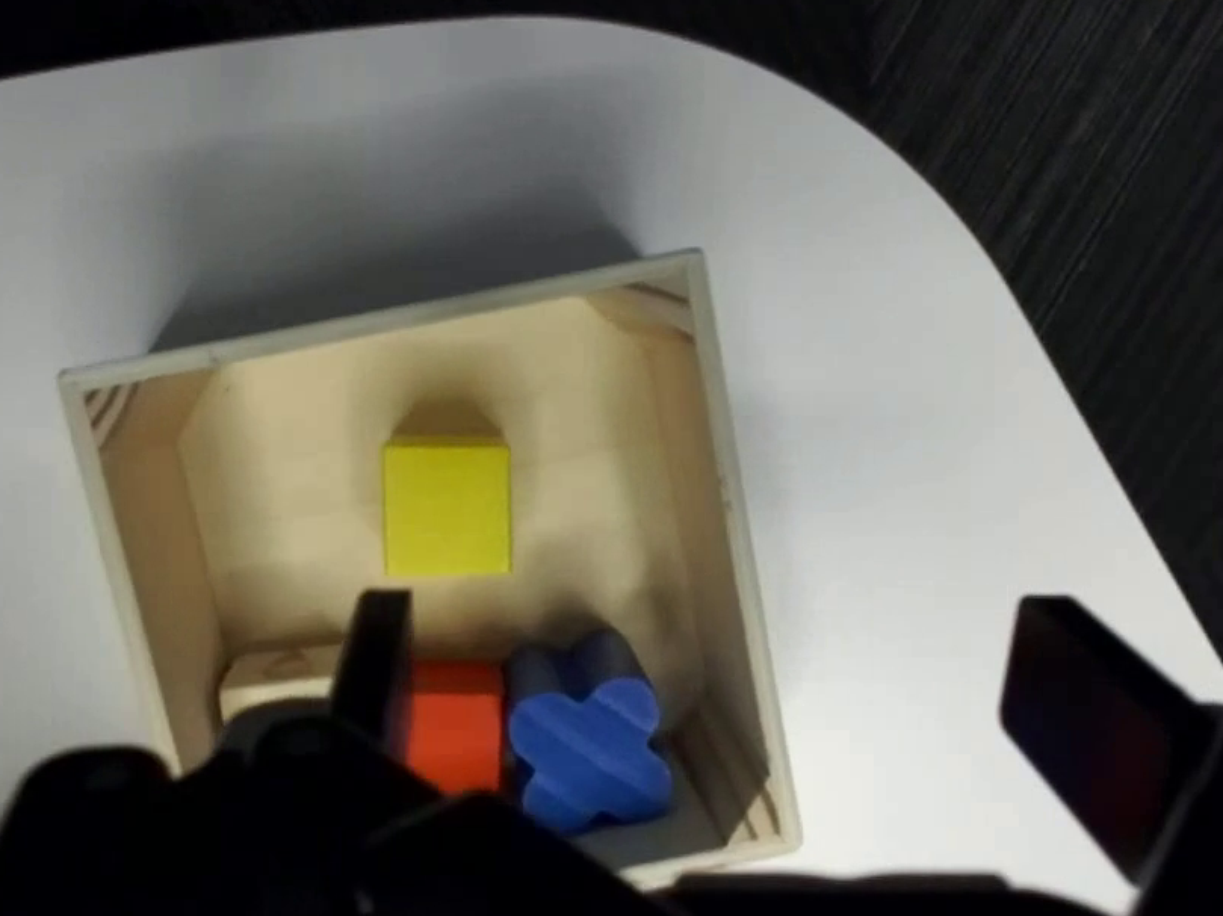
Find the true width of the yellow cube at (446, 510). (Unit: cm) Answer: 3.0 cm
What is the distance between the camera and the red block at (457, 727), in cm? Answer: 26.6 cm
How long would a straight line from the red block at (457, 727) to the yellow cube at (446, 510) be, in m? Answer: 0.053 m
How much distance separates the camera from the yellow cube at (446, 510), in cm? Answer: 25.9 cm
